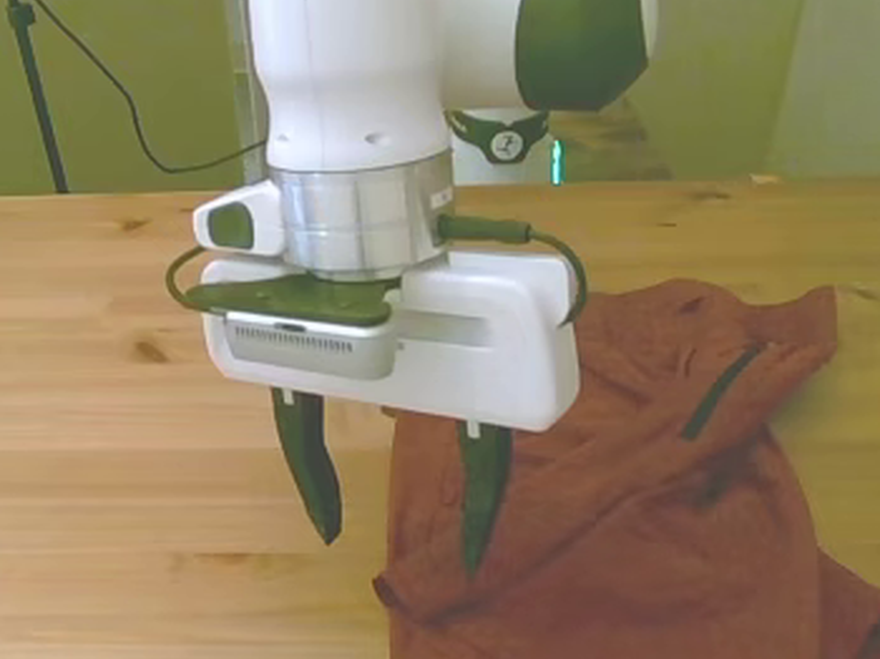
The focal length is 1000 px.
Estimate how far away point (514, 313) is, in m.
0.435
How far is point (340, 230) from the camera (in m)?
0.443
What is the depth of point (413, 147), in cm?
44.0
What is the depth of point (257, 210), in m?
0.471
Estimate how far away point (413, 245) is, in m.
0.452
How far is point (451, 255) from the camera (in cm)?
46.0
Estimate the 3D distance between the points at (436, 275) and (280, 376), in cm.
11.8
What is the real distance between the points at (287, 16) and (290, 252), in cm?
10.8
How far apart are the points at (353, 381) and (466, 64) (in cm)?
16.6
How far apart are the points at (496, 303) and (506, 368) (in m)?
0.031
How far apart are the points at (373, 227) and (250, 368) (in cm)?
13.3
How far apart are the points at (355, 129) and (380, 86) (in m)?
0.021
